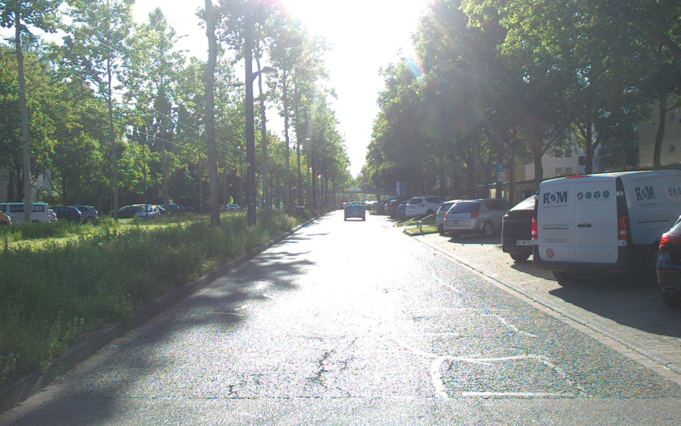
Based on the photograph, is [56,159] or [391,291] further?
[56,159]

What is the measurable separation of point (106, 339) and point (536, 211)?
7507mm

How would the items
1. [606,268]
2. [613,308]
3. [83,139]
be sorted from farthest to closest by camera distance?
[83,139]
[606,268]
[613,308]

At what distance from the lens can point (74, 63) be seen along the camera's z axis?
3918cm

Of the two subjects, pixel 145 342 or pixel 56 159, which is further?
pixel 56 159

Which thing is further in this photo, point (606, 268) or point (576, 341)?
point (606, 268)

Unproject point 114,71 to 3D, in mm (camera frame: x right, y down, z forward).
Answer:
(-14811, -8821, 42462)

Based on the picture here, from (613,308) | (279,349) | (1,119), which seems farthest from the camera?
(1,119)

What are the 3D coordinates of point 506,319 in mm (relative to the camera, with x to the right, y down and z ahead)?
(2196, 1338, 8503)

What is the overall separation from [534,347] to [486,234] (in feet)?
59.5

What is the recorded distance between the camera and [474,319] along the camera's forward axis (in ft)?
27.6

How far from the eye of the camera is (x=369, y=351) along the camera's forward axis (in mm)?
6838

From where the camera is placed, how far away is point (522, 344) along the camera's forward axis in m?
6.94

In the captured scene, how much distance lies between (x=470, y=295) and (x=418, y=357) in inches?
177

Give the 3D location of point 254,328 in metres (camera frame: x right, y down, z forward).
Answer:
(-1.04, 1.33, 7.90)

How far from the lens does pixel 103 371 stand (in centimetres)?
600

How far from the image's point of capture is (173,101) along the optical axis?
54.2m

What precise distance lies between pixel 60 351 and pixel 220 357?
1.47 m

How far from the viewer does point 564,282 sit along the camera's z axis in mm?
11747

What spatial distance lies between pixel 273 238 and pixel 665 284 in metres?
17.3

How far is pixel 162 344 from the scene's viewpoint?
7.04 m

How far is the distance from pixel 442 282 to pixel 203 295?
15.2 ft

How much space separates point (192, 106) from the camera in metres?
55.4
